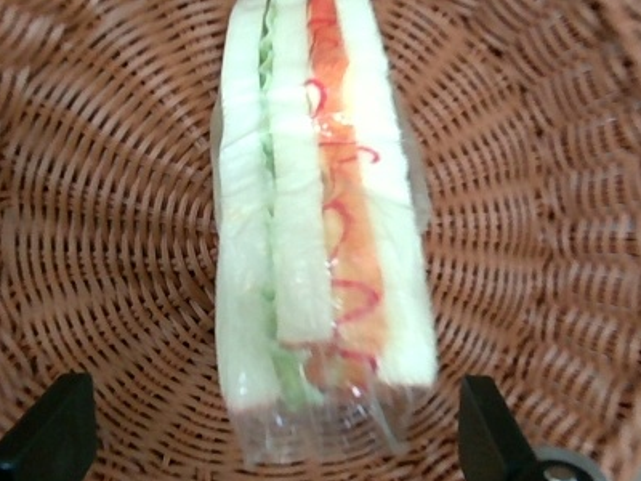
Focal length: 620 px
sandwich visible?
yes
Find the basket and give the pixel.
[4, 196]
